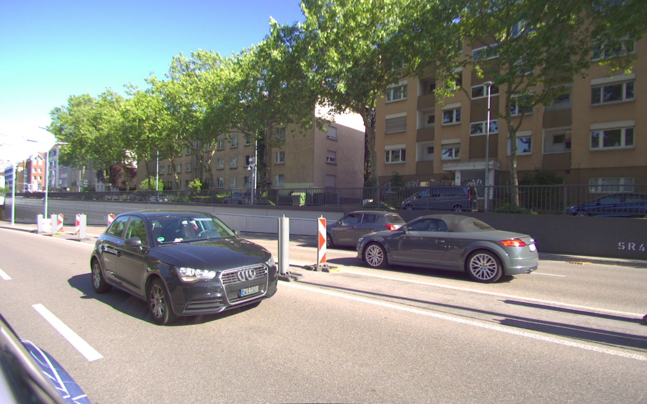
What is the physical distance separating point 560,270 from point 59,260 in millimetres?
12864

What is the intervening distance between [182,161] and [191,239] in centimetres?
5571

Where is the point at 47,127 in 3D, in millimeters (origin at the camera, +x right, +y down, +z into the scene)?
(-48269, -12681, 59756)

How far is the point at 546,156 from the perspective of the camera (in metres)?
22.6

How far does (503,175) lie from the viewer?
80.0 feet

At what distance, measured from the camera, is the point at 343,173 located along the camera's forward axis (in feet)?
134

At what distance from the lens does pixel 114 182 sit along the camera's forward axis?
6987 cm

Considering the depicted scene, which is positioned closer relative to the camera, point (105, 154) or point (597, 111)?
point (597, 111)

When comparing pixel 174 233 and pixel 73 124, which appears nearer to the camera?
pixel 174 233

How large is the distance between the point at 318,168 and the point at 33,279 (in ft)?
102

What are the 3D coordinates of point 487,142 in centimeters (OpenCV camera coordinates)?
(1269, -427, 2528)

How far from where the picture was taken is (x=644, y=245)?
9732mm

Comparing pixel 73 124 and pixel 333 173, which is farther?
pixel 73 124

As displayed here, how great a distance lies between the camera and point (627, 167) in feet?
65.8

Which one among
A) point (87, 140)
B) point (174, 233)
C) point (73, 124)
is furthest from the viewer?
point (73, 124)

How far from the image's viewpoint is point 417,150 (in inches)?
1143

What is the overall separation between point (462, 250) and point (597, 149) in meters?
20.7

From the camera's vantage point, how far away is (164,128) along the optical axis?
114 feet

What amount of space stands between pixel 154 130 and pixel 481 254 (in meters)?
41.1

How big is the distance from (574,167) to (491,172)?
15.7 feet

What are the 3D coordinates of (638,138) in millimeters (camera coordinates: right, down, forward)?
(18701, -3518, 19651)

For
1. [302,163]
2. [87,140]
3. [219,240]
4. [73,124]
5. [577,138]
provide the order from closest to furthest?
1. [219,240]
2. [577,138]
3. [302,163]
4. [87,140]
5. [73,124]

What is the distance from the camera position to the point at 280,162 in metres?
40.8
